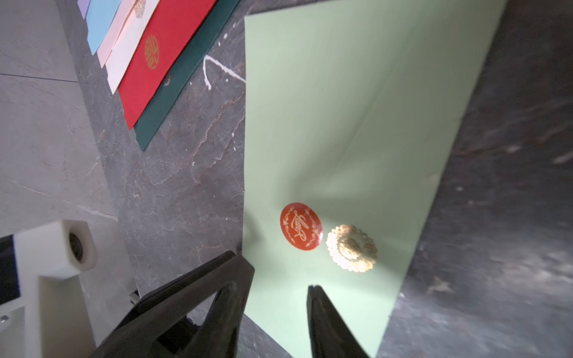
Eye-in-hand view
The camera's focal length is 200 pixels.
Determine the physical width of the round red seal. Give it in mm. 30
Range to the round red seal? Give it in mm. 127
